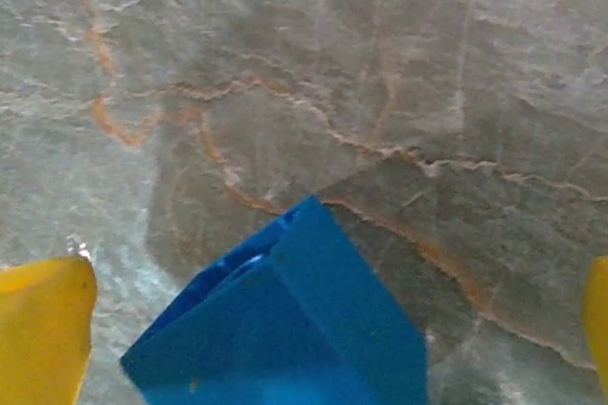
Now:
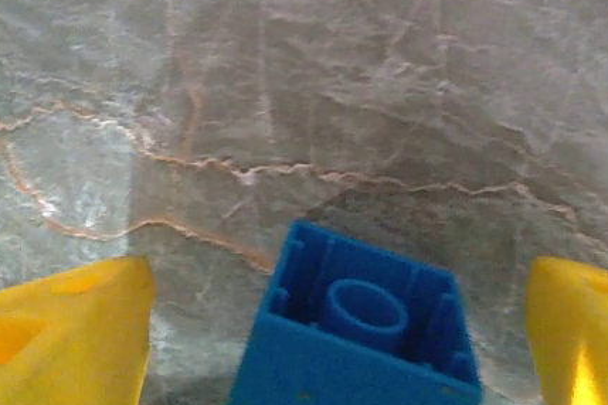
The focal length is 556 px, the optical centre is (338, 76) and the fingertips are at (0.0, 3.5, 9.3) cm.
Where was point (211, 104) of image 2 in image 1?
[406, 94]
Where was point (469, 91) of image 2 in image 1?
out of view
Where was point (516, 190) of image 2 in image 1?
out of view
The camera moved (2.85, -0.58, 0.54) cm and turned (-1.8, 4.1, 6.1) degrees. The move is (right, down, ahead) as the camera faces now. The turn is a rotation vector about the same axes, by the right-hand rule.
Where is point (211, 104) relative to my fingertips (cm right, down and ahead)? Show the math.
In image 1: (406, 94)
Lens distortion: small
With the camera's turn undone = (406, 94) rotated by (1.8, -4.1, -6.1) degrees = (367, 71)
Disparity in x = 367 - 211 = 156 px
Pixels from centre = 367 - 338 = 29 px
Depth = (focal length × move right - pixels from centre × move ahead) / disparity = (556 × 2.85 - 29 × 0.54) / 156 = (1584.6 - 15.66) / 156 = 1568.94 / 156 = 10.1 cm
Right of the camera = (x - centre x) × depth / focal length = (211 - 338) × 10.1 / 556 = -2.3 cm
Down from the camera = (y - centre y) × depth / focal length = (104 - 76) × 10.1 / 556 = 0.5 cm
Offset = (right, down, depth) - fingertips = (-2.3, 0.5, 10.1) - (0.0, 3.5, 9.3) = (-2.3, -3.0, 0.8) cm
If I closed now, would that point be between the fingertips? no
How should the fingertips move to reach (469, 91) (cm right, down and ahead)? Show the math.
In image 1: out of view, so can't triangulate
Depth ≈ 9.7 cm
Right of the camera = (x - centre x) × depth / focal length = (469 - 338) × 9.7 / 556 = 2.3 cm
Down from the camera = (y - centre y) × depth / focal length = (91 - 76) × 9.7 / 556 = 0.3 cm
Offset = (right, down, depth) - fingertips = (2.3, 0.3, 9.7) - (0.0, 3.5, 9.3) = (2.3, -3.2, 0.4) cm
If I closed now, would that point be between the fingertips? no
